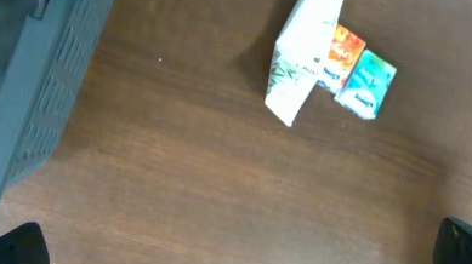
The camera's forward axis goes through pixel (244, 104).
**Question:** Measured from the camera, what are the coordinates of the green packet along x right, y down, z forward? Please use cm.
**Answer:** (14.3, -0.8, 48.7)

